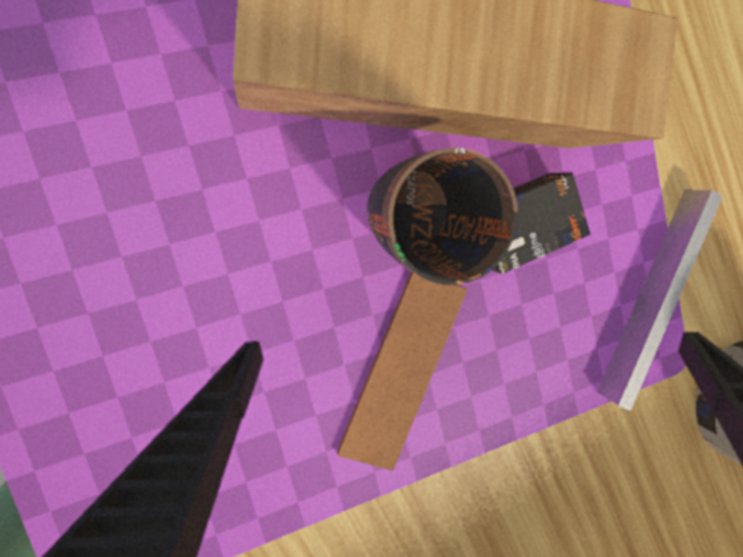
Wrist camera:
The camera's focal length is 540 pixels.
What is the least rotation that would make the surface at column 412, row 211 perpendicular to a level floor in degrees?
90 degrees
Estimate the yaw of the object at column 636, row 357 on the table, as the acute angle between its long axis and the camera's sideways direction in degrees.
65 degrees
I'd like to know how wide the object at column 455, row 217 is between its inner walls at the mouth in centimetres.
4.9 centimetres
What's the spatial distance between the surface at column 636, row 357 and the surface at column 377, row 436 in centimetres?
14.5 centimetres
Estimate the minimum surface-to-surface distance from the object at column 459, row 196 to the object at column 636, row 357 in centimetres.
12.3 centimetres
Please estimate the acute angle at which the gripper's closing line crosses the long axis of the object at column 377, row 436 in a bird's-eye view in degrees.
65 degrees
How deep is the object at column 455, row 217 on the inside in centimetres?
6.4 centimetres
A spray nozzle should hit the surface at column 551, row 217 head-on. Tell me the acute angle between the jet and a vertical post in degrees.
0 degrees
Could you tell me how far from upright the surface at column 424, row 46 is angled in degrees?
90 degrees
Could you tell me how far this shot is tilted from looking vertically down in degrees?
16 degrees
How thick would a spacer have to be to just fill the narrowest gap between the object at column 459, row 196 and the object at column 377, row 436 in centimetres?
0.8 centimetres
